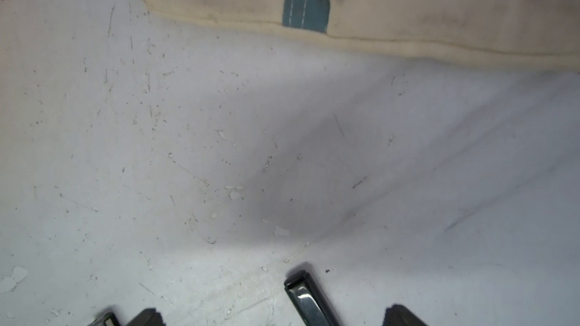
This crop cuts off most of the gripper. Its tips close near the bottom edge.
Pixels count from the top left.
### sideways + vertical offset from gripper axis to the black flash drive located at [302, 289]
right by 0.7 in, down by 1.0 in

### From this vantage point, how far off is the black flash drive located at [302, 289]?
approximately 5.5 in

